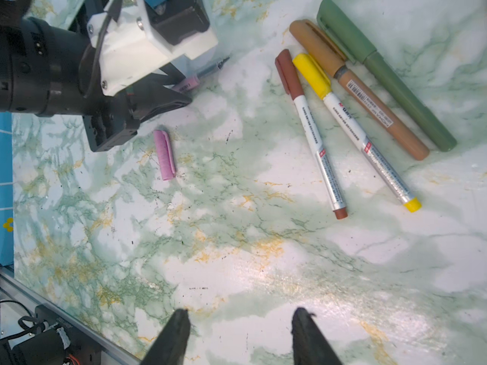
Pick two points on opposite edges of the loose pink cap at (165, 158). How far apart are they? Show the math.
Real size ≈ 5.7 cm
Edge pixels: (160, 129), (170, 179)
Apparent size = sqrt((170 - 160)^2 + (179 - 129)^2) = 51 px
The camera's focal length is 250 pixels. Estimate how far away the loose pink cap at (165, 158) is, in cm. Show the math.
Depth = focal length * real size / apparent size = 250 * 5.7 / 51 = 27.9 cm
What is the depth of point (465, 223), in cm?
16.7
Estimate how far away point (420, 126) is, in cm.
17.7
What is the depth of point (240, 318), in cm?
25.8
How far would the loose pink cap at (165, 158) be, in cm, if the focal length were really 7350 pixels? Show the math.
Depth = focal length * real size / apparent size = 7350 * 5.7 / 51 = 821.5 cm
